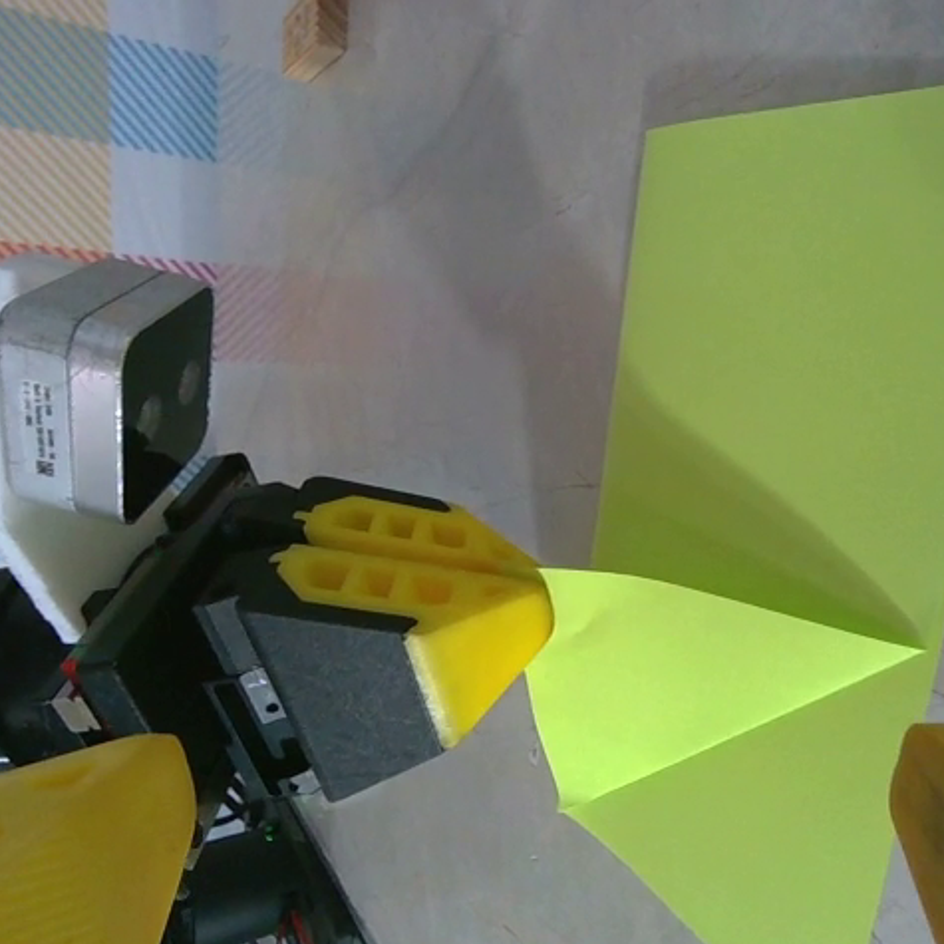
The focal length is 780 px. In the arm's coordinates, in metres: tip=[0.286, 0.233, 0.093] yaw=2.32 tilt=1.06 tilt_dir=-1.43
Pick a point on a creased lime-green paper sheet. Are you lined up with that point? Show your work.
Creased lime-green paper sheet: pixel (835, 253)
Going straight down, the gripper lands at: (923, 689)
Offset right in the image ≈ -0.011 m
Offset up in the image ≈ 0.082 m
Image right, in the arm's axes = (cos(yaw), sin(yaw)) = (cos(2.32), sin(2.32)) = (-0.681, 0.732)
Image up, in the arm's axes = (-sin(yaw), cos(yaw)) = (-0.732, -0.681)
Move = offset right * image right + offset up * image up = -0.011 * (-0.681, 0.732) + 0.082 * (-0.732, -0.681) = (-0.053, -0.064) m
Target = tip + move = (0.286, 0.233) + (-0.053, -0.064) = (0.233, 0.169) m
Length of the move = sqrt((-0.053)^2 + (-0.064)^2) = 0.083 m
Lined up (within 0.02 m)? 0.083 >= 0.02, so no
